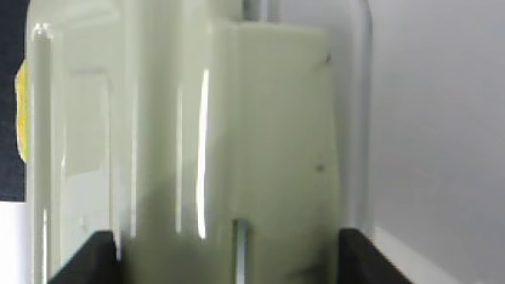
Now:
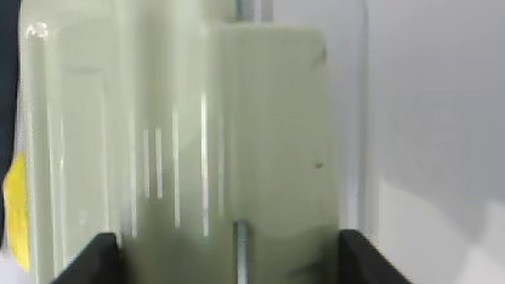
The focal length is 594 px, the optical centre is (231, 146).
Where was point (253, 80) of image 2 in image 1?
moved
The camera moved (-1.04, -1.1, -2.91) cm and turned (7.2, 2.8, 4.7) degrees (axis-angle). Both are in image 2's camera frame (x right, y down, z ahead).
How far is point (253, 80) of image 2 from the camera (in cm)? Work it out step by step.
Match in image 1: it moved, so can't triangulate
Estimated depth ≈ 9.2 cm
